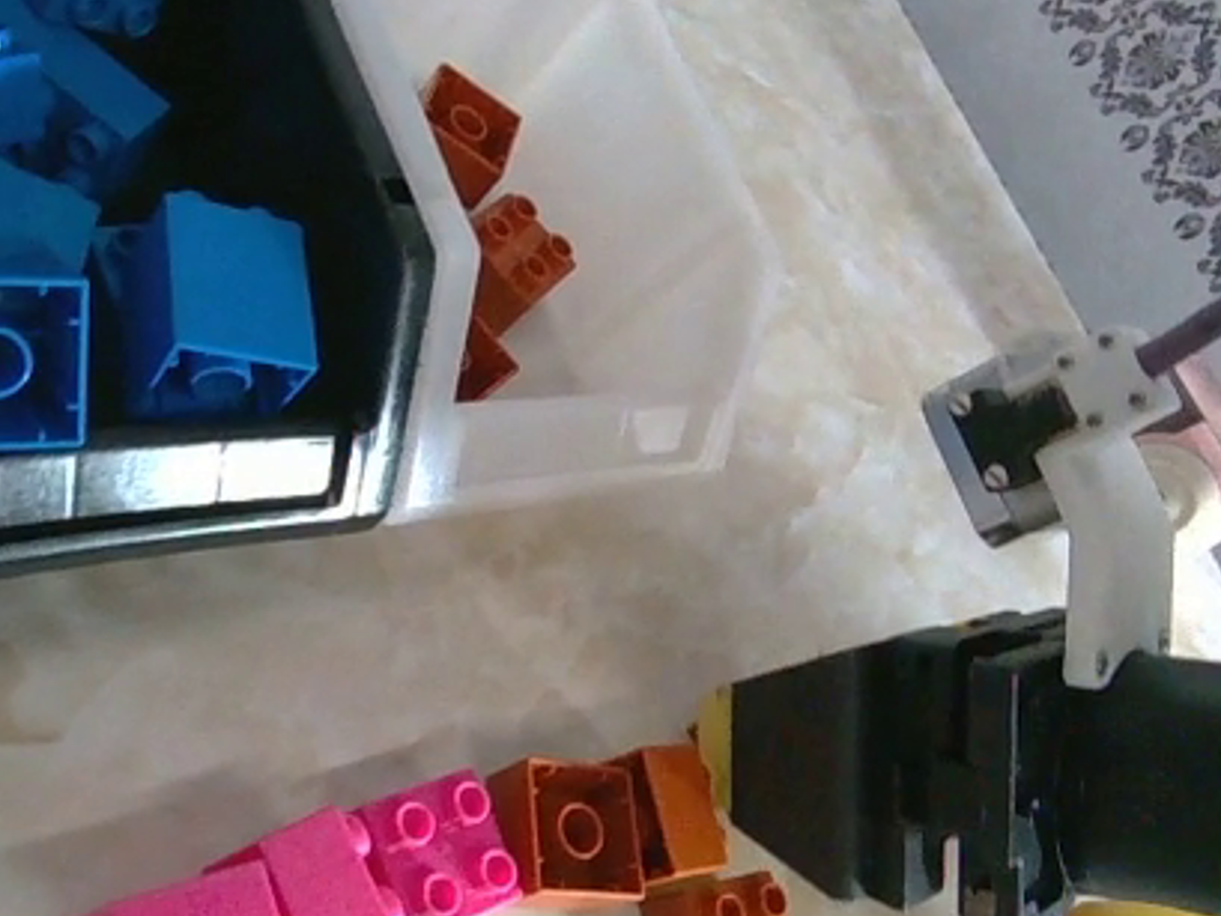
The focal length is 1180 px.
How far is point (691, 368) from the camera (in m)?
0.342
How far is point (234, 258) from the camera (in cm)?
24.9
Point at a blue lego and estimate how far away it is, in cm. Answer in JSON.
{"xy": [210, 287], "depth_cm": 24.2}
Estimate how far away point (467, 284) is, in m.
0.259
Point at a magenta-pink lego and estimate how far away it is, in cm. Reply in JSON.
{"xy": [443, 854], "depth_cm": 25.8}
